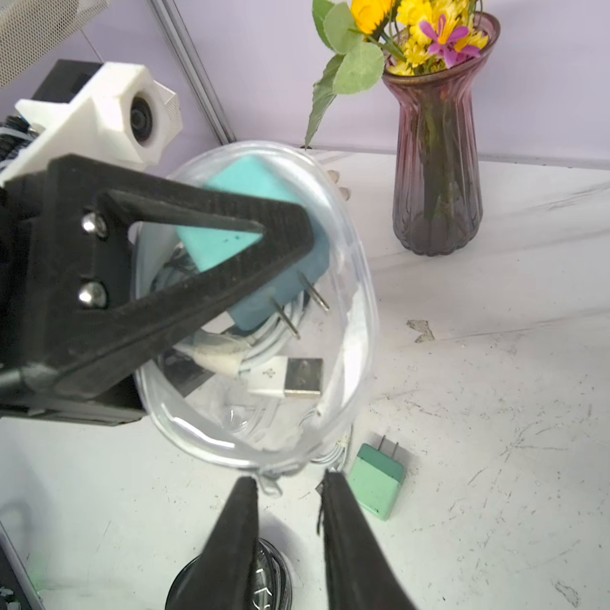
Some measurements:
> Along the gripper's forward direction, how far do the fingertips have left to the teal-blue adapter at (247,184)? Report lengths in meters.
Approximately 0.062m.
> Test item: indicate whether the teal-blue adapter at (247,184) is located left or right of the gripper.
Left, I think.
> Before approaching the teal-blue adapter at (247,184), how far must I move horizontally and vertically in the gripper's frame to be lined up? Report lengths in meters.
You'd move 0.015m left and 0.067m up.
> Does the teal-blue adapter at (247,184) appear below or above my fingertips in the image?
In the image, the teal-blue adapter at (247,184) is above the fingertips.
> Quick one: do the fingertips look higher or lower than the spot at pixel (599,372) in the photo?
In the photo, the fingertips appear lower than the spot at pixel (599,372).
